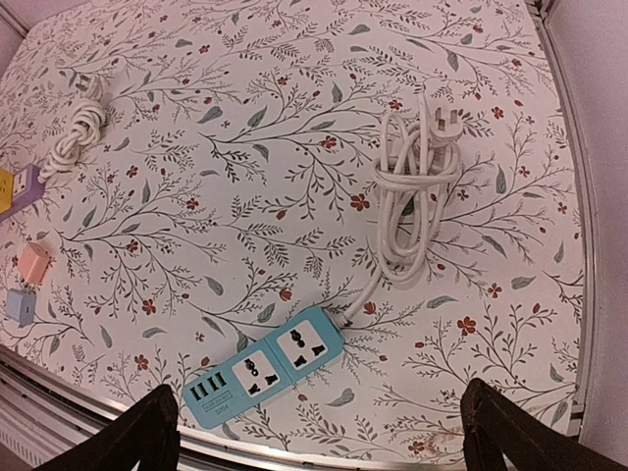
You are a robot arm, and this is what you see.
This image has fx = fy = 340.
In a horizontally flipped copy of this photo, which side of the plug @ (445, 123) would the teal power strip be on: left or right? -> right
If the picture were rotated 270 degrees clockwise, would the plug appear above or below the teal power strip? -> above
